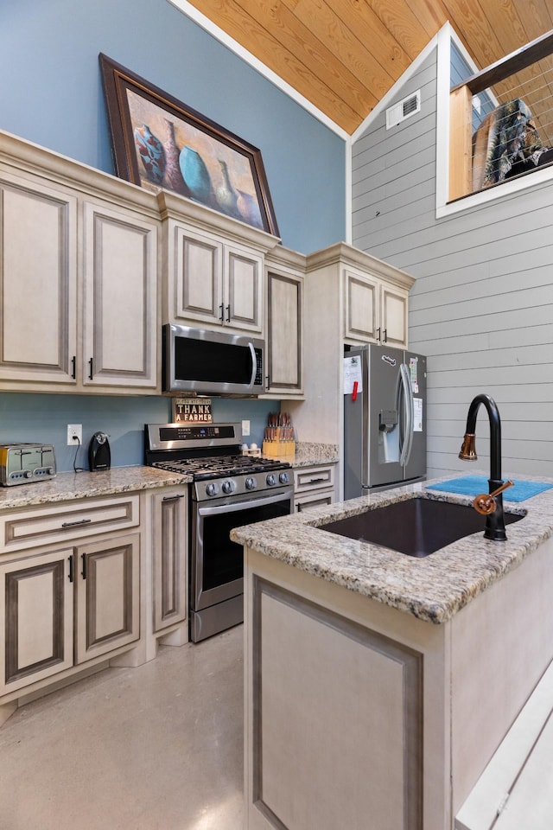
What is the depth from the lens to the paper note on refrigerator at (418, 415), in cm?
342.0
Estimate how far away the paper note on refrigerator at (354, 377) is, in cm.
309.8
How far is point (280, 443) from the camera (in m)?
3.270
